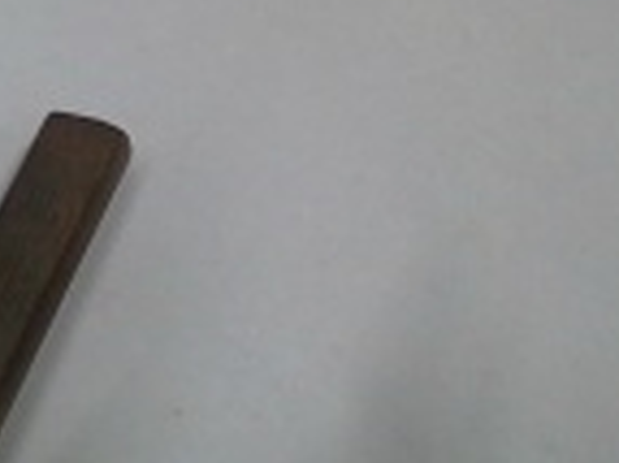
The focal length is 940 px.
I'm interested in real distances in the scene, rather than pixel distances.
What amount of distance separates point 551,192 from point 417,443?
6.1cm

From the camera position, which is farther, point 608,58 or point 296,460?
point 608,58

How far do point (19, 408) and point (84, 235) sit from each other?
0.029 meters

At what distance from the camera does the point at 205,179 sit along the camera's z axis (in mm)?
171

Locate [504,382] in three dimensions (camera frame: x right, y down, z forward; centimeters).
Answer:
(3.0, 2.4, 16.0)

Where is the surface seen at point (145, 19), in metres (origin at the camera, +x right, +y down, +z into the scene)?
(-0.034, -0.044, 0.192)

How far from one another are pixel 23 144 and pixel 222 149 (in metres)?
0.037

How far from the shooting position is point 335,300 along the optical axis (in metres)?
0.162

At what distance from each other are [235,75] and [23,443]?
8.6cm

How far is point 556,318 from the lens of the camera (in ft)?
0.558

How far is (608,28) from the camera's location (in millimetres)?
219

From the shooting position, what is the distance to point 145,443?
14.0 centimetres

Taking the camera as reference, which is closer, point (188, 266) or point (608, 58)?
point (188, 266)

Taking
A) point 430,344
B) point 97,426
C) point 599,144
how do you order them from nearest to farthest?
point 97,426 < point 430,344 < point 599,144

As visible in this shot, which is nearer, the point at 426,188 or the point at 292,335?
the point at 292,335

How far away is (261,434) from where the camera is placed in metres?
0.146

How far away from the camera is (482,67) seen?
0.203m

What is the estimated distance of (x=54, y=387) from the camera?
14.2 cm

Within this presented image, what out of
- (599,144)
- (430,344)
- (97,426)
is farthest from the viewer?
(599,144)

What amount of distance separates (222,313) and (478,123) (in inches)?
2.74

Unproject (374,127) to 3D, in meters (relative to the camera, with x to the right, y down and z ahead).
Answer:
(0.012, -0.020, 0.187)

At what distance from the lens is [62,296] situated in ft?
0.494

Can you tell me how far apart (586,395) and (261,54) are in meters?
0.087
